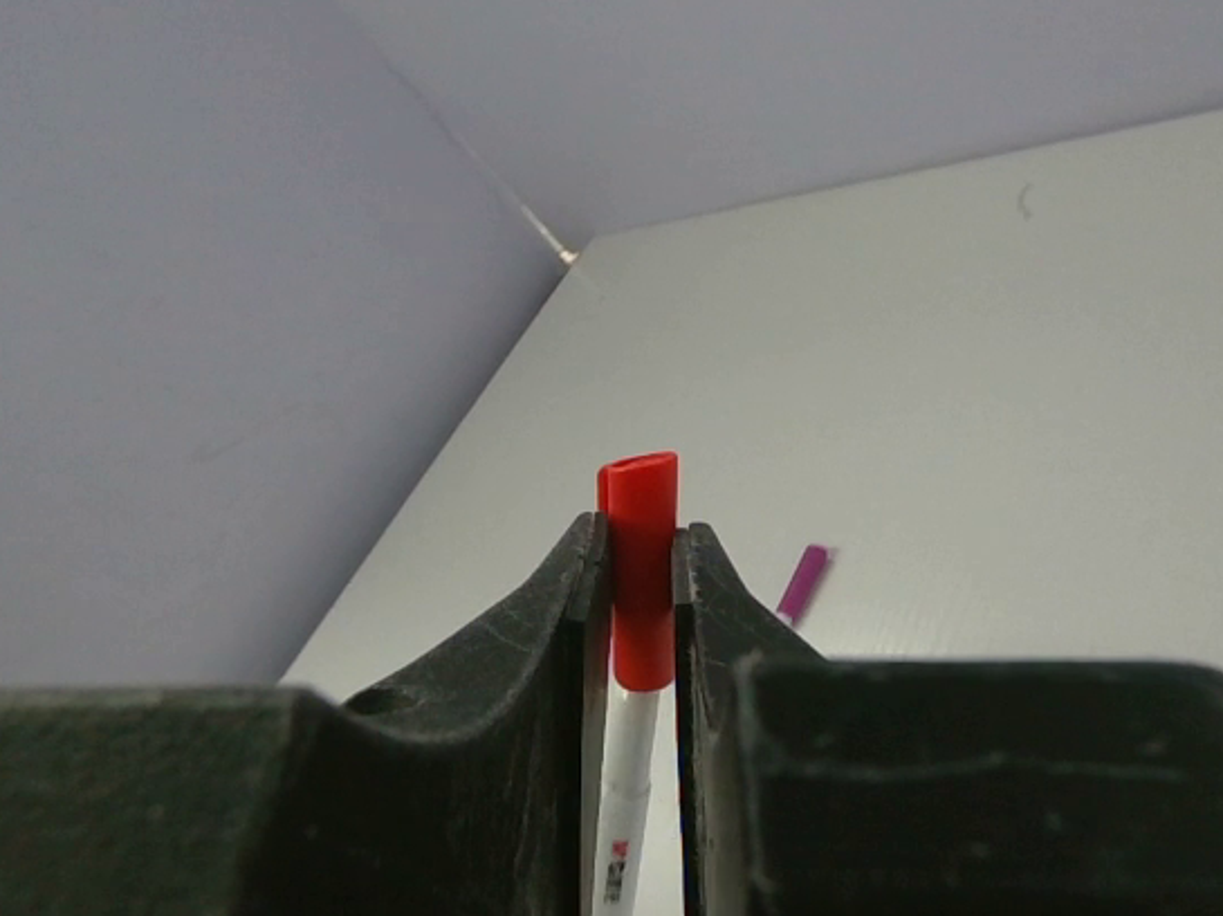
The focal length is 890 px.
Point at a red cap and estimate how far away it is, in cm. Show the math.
Location: (633, 488)
Opposite edges: (637, 456), (637, 690)
Apparent size = 690 - 456 = 234 px
Physical size ≈ 4.1 cm
Depth = focal length * physical size / apparent size = 890 * 4.1 / 234 = 15.6 cm
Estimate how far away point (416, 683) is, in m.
0.08
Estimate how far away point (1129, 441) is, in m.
0.41
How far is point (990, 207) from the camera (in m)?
0.58
